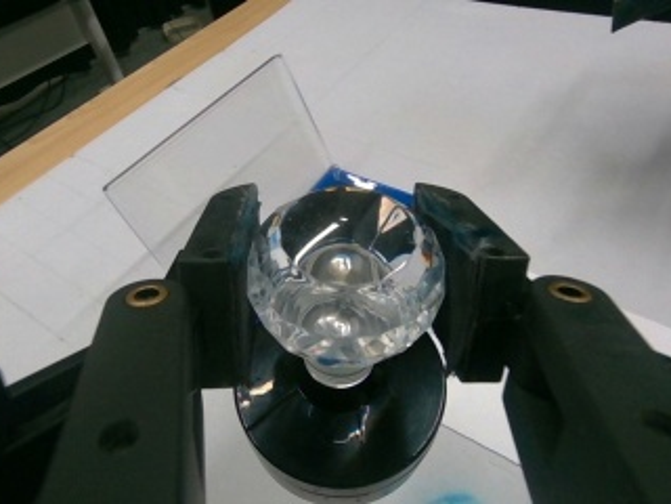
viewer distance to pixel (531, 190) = 31.6 cm
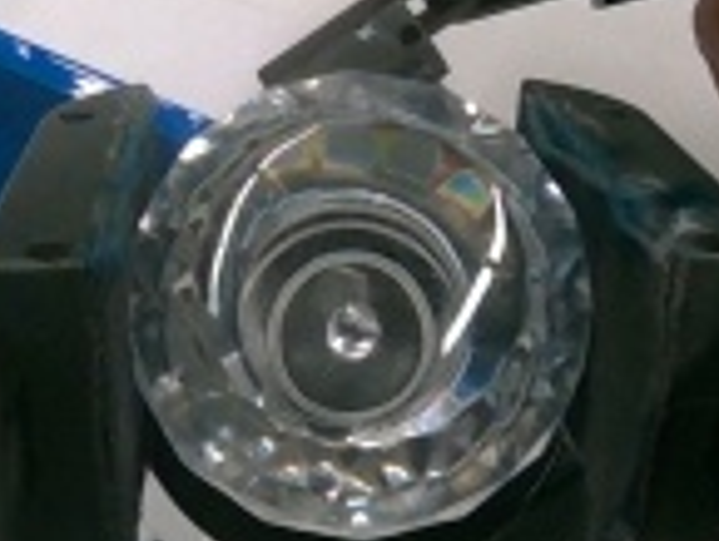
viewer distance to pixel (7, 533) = 6.7 cm
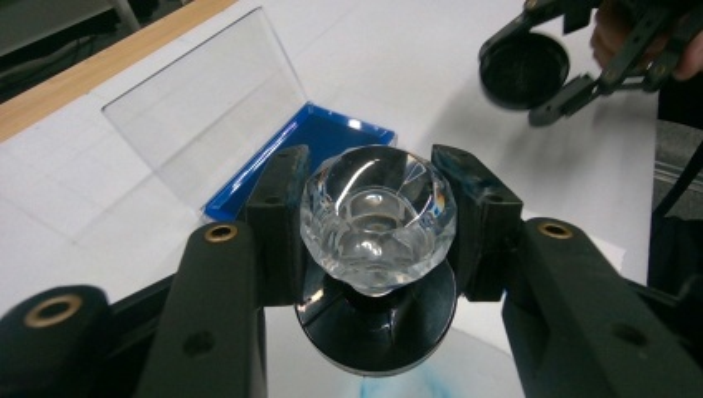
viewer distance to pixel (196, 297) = 6.0 cm
